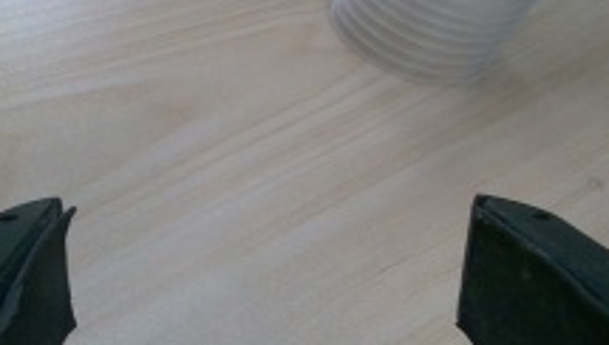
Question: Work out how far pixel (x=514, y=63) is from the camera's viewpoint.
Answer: Approximately 27.0cm.

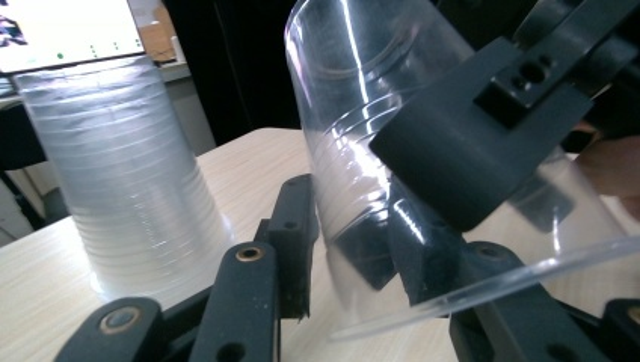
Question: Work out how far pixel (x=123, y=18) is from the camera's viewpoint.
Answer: Approximately 141.4cm.

